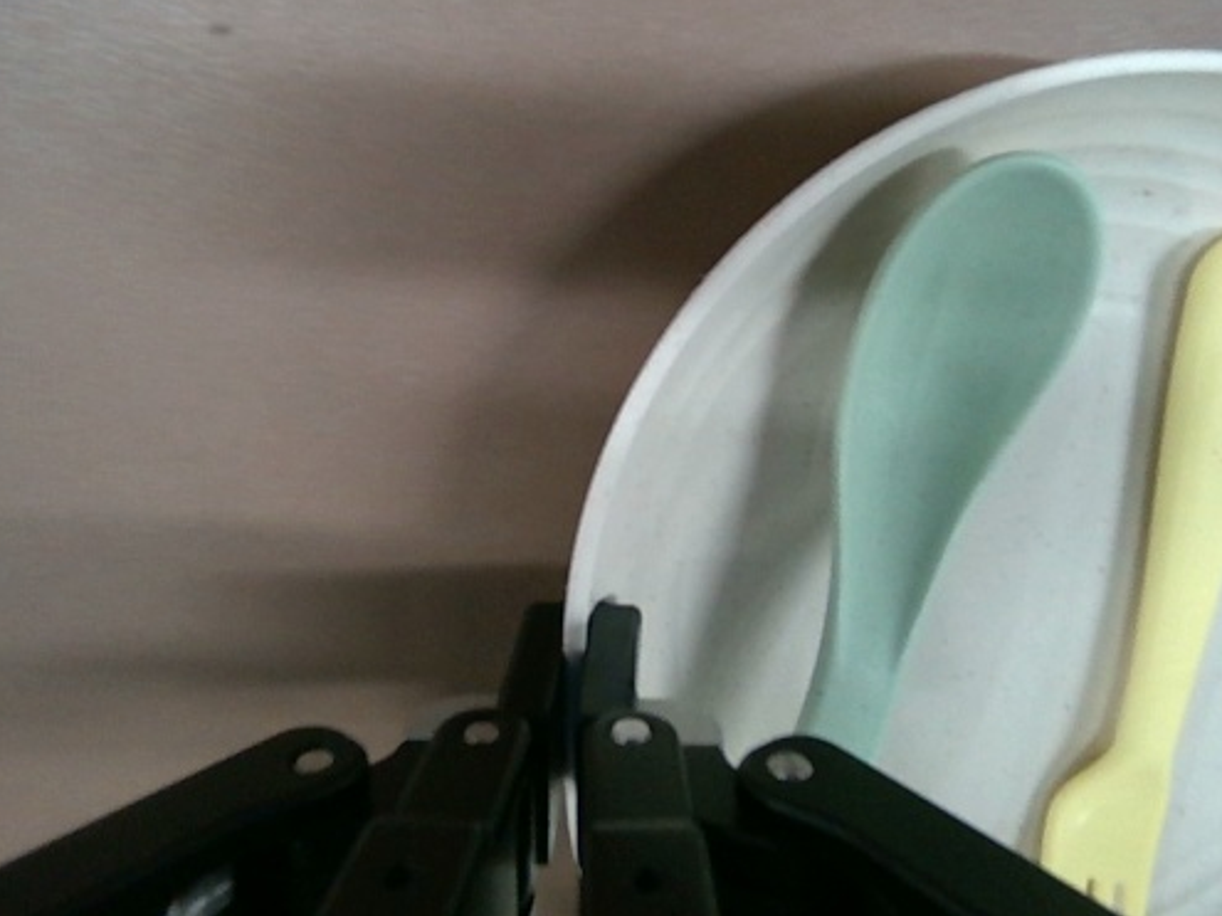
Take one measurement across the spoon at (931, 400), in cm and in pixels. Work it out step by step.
Actual size ~ 8.6 cm
Edge pixels: (825, 623), (1047, 158)
Apparent size = sqrt((1047 - 825)**2 + (623 - 158)**2) = 515 px
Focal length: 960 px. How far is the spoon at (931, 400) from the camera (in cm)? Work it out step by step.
Depth = focal length * actual size / apparent size = 960 * 8.6 / 515 = 16.0 cm
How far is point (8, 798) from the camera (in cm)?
16.0
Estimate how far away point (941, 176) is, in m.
0.158
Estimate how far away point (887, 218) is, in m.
0.156
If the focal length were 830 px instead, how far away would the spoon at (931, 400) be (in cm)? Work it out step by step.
Depth = focal length * actual size / apparent size = 830 * 8.6 / 515 = 13.9 cm
